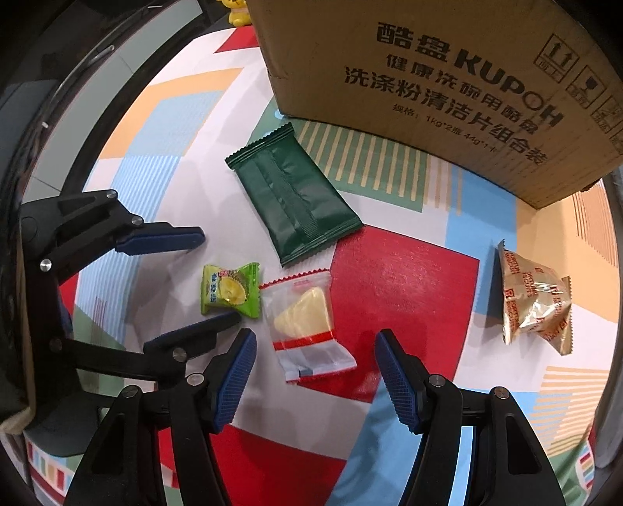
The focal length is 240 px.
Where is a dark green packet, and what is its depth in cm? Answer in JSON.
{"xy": [303, 213], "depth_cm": 14.1}
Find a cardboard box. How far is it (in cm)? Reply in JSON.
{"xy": [347, 64], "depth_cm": 9.4}
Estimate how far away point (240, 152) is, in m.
0.147
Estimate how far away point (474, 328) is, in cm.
12.8
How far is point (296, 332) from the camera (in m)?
0.127
